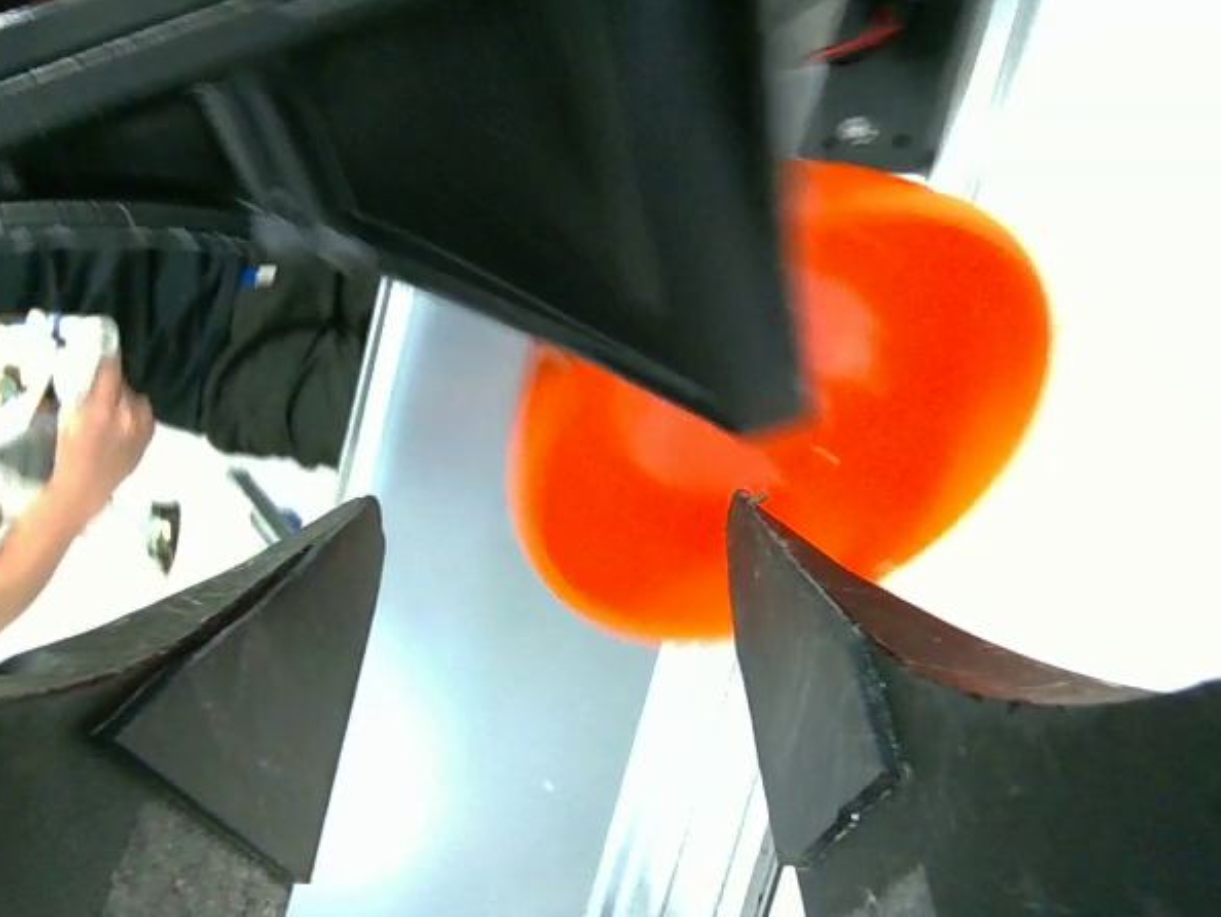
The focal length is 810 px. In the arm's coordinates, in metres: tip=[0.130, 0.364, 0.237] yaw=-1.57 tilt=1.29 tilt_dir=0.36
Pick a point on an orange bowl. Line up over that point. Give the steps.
Orange bowl: at (926, 332)
Going straight down, the gripper lands at: (1059, 569)
Error right in the image ~ 0.047 m (measured in the arm's xy plane; from this camera angle, the point appears left of the landing spot)
Error up in the image ~ 0.035 m
Image right, in the arm's axes = (cos(yaw), sin(yaw)) = (cos(-1.57), sin(-1.57)) = (0.001, -1.000)
Image up, in the arm's axes = (-sin(yaw), cos(yaw)) = (1.000, 0.001)
Move = error right * image right + error up * image up = 0.047 * (0.001, -1.000) + 0.035 * (1.000, 0.001) = (0.035, -0.047) m
New position = tip + move = (0.130, 0.364) + (0.035, -0.047) = (0.165, 0.317) m
Distance to move = sqrt(0.035**2 + (-0.047)**2) = 0.059 m
Already lined up (within 0.02 m)? 0.059 >= 0.02, so no
